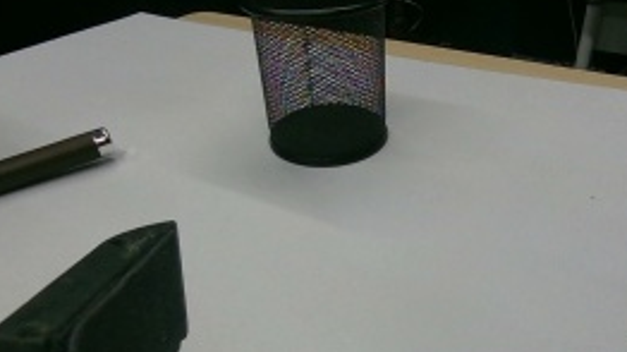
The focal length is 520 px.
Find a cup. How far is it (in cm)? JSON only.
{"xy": [314, 15], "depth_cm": 27.9}
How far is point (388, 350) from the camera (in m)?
0.22
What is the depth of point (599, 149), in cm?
34.4
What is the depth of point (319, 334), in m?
0.23
